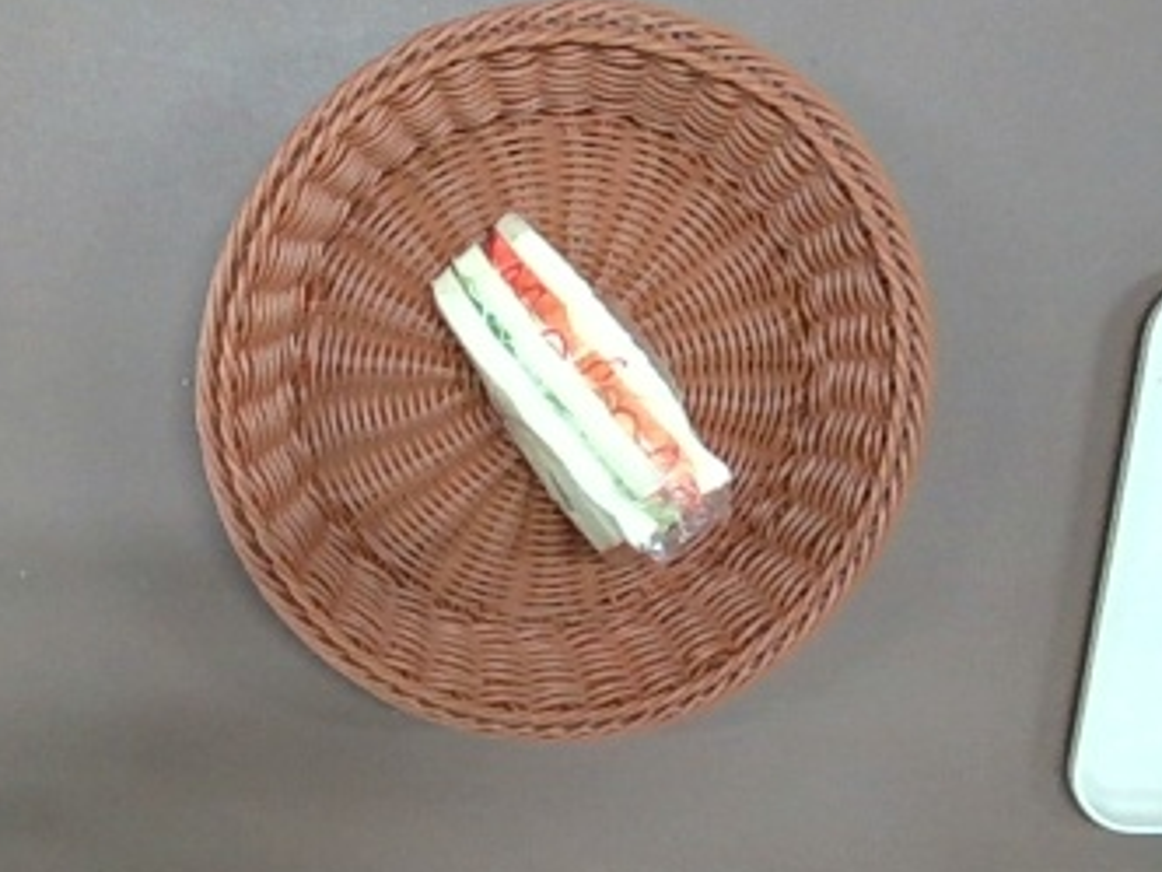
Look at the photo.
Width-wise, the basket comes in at 294 millimeters.
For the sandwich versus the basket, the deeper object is the basket.
